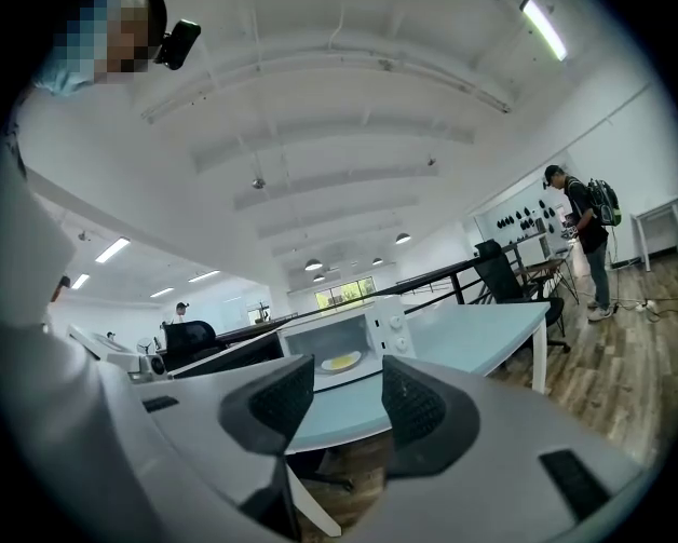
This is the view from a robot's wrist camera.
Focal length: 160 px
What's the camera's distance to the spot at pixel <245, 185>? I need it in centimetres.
~267.8 centimetres

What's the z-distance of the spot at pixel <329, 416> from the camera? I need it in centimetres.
~34.2 centimetres

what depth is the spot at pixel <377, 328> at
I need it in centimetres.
~52.2 centimetres

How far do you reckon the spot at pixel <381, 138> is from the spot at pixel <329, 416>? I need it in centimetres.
~371.2 centimetres

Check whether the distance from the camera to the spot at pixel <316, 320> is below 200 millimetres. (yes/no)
no

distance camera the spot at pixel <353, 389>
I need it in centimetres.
~45.0 centimetres

